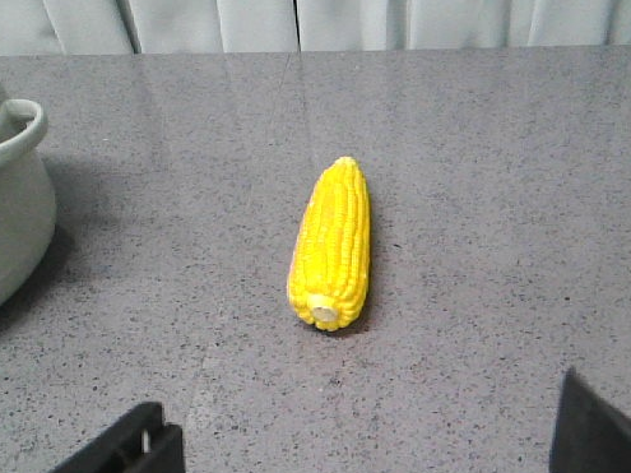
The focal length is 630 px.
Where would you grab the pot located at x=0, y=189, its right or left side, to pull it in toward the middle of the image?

Right.

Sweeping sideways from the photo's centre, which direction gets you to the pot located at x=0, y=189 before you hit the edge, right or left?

Left.

